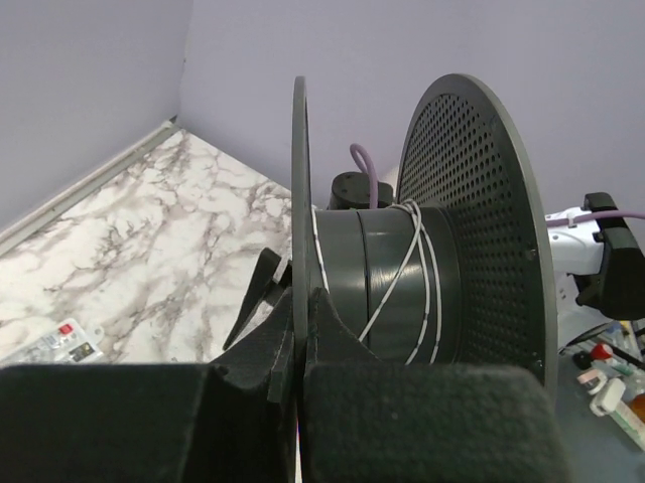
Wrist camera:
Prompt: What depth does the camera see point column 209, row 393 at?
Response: Roughly 1.5in from the viewpoint.

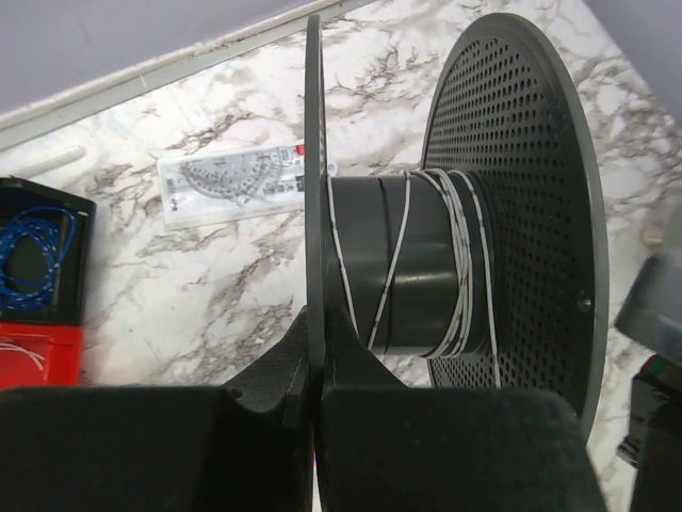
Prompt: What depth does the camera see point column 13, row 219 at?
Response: Roughly 15.8in from the viewpoint.

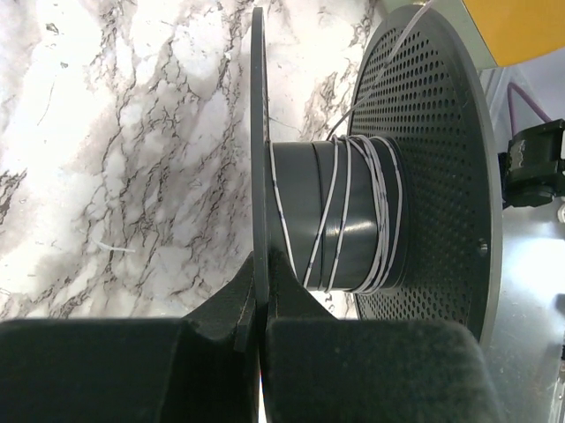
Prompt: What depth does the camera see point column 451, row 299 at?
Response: Roughly 4.7in from the viewpoint.

